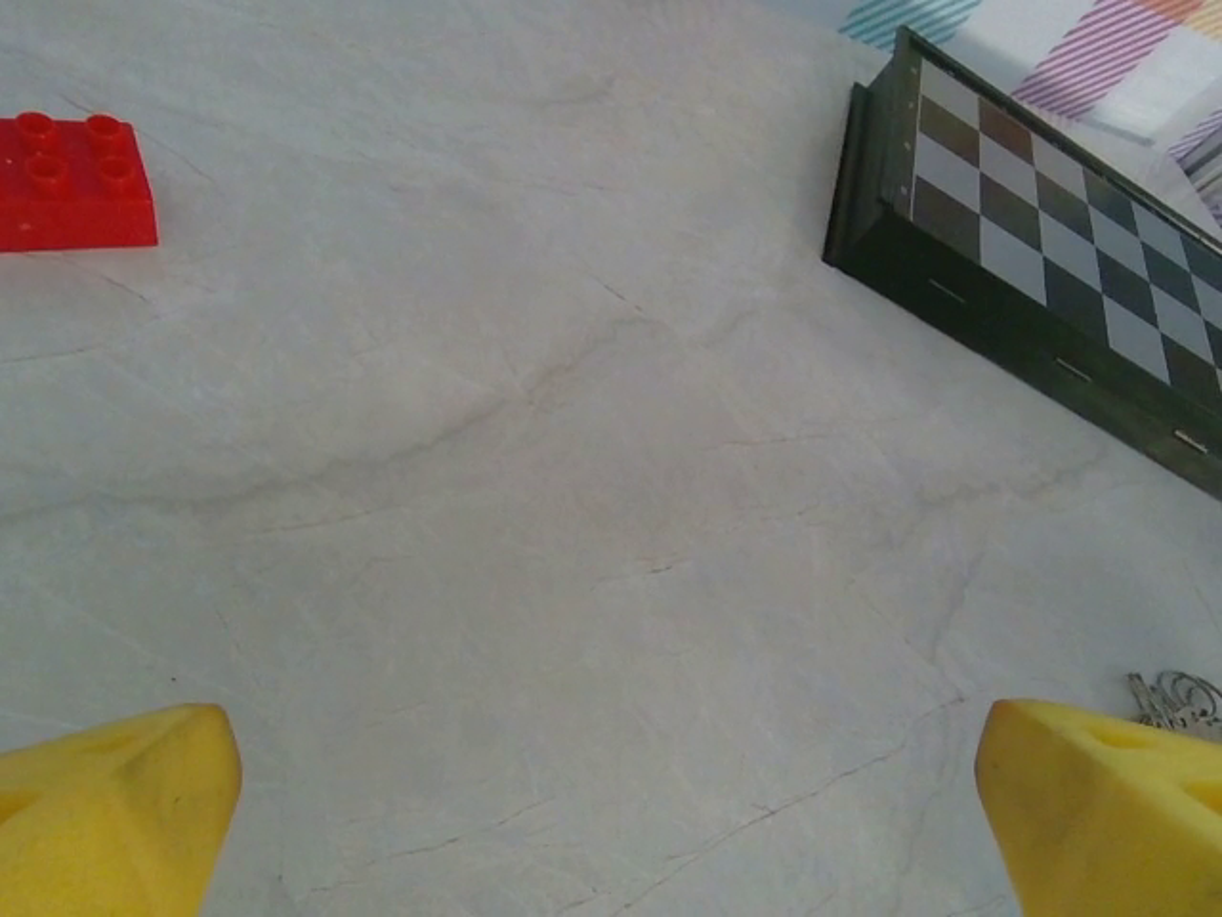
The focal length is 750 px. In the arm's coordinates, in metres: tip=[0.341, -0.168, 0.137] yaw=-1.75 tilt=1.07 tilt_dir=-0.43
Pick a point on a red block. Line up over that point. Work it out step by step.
Red block: at (73, 182)
Where the gripper would land: (407, 839)
Offset right in the picture ≈ -0.120 m
Offset up in the picture ≈ 0.157 m
Picture right, in the arm's axes = (cos(yaw), sin(yaw)) = (cos(-1.75), sin(-1.75)) = (-0.178, -0.984)
Picture up, in the arm's axes = (-sin(yaw), cos(yaw)) = (0.984, -0.178)
Move = offset right * picture right + offset up * picture up = -0.120 * (-0.178, -0.984) + 0.157 * (0.984, -0.178) = (0.176, 0.090) m
New position = tip + move = (0.341, -0.168) + (0.176, 0.090) = (0.517, -0.078) m
Length of the move = sqrt(0.176^2 + 0.090^2) = 0.198 m
Lined up to begin with (within 0.02 m)? 0.198 >= 0.02, so no
